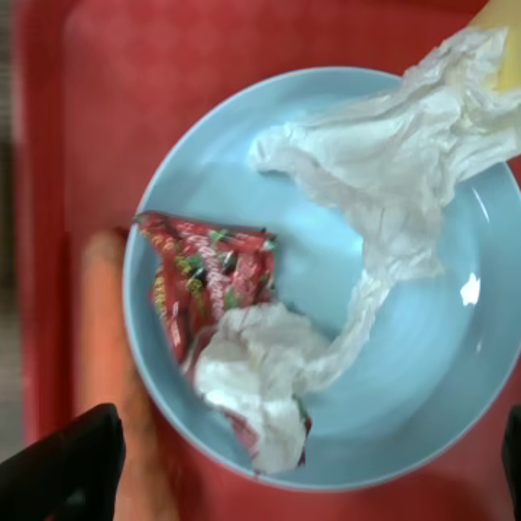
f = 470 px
Q: To get to the red tray located at [129, 64] in this view, which way must the plate located at [421, 384] slide, left or right?
A: left
Q: In the photo, compared with the plate located at [421, 384], is the red tray located at [129, 64] down or up?
A: up
